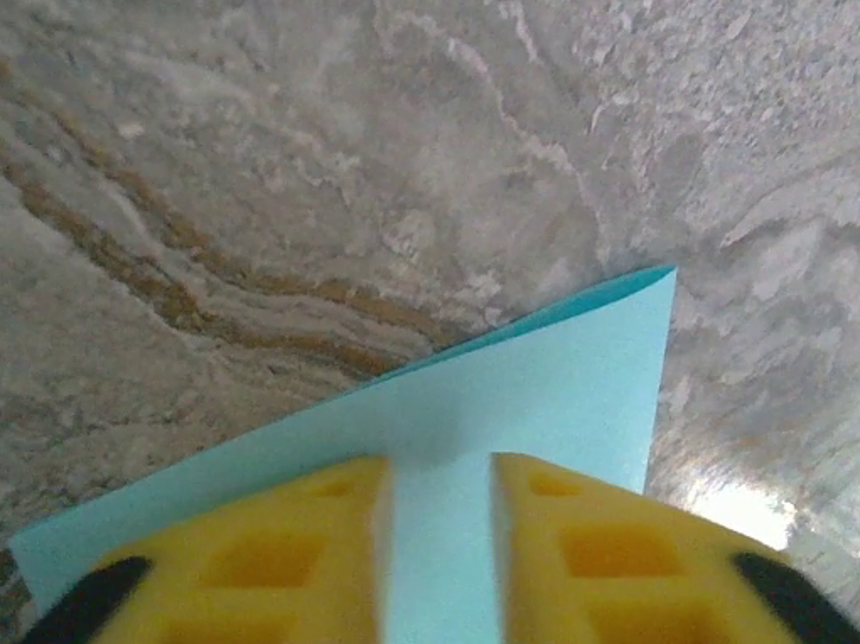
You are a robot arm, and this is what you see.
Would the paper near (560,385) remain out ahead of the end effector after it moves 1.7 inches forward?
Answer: No
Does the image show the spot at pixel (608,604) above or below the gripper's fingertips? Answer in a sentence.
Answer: In the image, the spot at pixel (608,604) is below the gripper's fingertips.
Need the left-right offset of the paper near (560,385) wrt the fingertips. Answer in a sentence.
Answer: The arm's lateral step to align the jaws with the paper near (560,385) is 2.0 centimeters to the right.
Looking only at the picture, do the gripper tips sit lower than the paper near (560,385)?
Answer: Yes.
